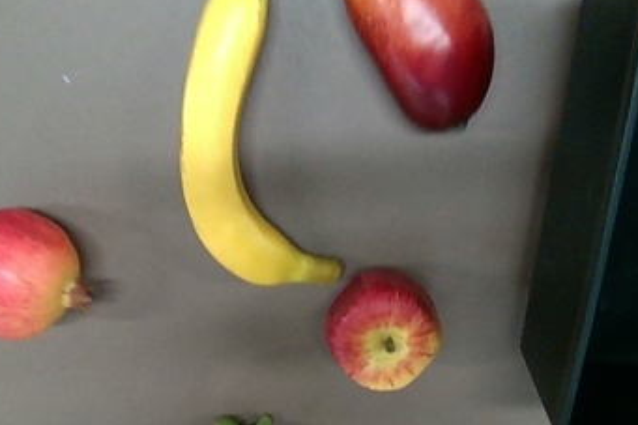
the apple at column 382, row 321 breadth (centimeters)	6.9
viewer distance to the apple at column 382, row 321 (centimeters)	41.7
estimated depth of the banana (centimeters)	42.8
